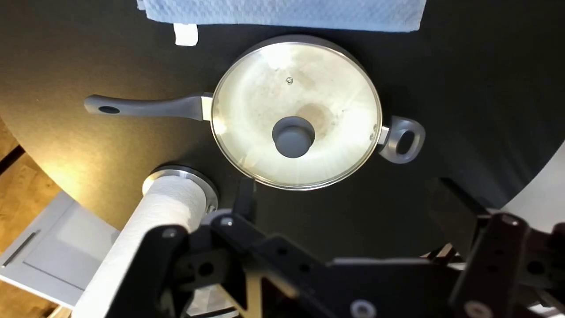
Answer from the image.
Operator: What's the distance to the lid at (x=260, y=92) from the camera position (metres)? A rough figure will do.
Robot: 0.55
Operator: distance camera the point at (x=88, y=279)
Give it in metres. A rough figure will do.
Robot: 1.35
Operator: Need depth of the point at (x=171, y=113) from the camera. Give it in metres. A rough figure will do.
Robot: 0.52
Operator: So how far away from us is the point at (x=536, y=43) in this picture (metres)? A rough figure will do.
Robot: 0.48
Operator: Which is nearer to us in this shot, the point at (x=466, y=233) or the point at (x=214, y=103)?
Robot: point at (x=466, y=233)
